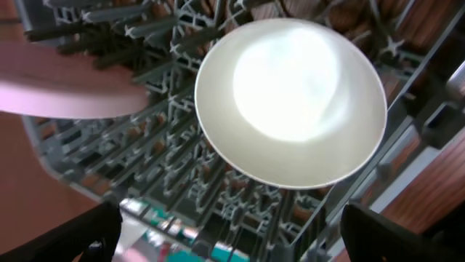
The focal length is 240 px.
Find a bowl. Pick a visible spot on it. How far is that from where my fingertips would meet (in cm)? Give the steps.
Where the fingertips would meet: at (230, 216), depth ≈ 9.5 cm
Bowl: at (291, 102), depth ≈ 18.8 cm
Ahead = object depth − fingertip depth = 18.8 − 9.5 = 9.3 cm
Right of the fingertips ≈ 4.9 cm
Down from the fingertips ≈ -5.7 cm
Straight-line distance = √(ahead² + right² + down²) = √(9.3² + 4.9² + (-5.7)²) = 12.0 cm
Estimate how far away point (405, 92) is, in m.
0.225
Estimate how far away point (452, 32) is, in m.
0.191
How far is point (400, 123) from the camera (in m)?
0.204
